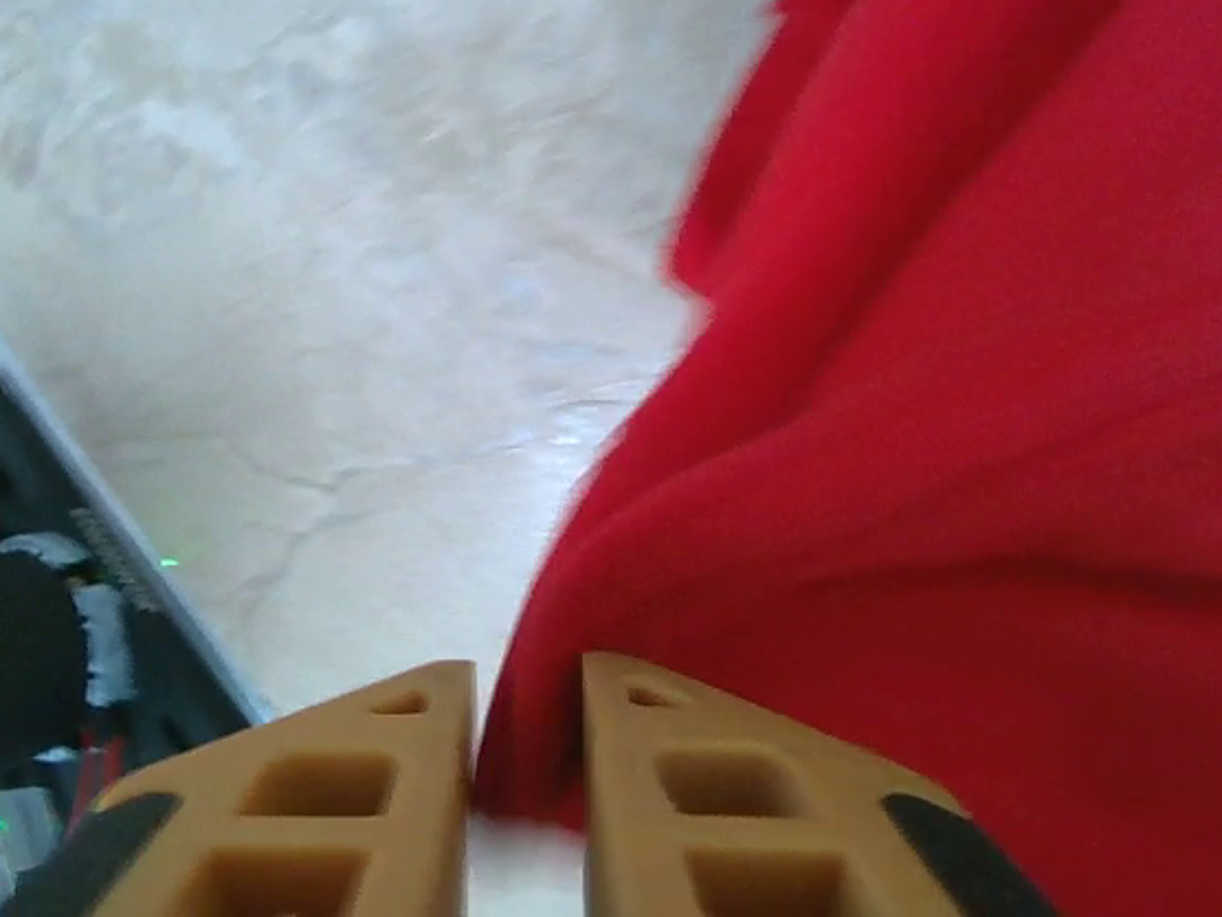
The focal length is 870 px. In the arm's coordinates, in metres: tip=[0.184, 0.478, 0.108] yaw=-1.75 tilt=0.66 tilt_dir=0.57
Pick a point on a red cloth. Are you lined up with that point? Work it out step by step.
Red cloth: at (937, 548)
Spot straight below the gripper: (530, 696)
Error right in the image ≈ 0.037 m
Error up in the image ≈ 0.010 m
Image right, in the arm's axes = (cos(yaw), sin(yaw)) = (cos(-1.75), sin(-1.75)) = (-0.178, -0.984)
Image up, in the arm's axes = (-sin(yaw), cos(yaw)) = (0.984, -0.178)
Move = error right × image right + error up × image up = 0.037 × (-0.178, -0.984) + 0.010 × (0.984, -0.178) = (0.003, -0.038) m
Target = tip + move = (0.184, 0.478) + (0.003, -0.038) = (0.187, 0.440) m
Distance to move = √(0.003² + (-0.038)²) = 0.038 m
Lined up (within 0.02 m)? 0.038 ≥ 0.02, so no
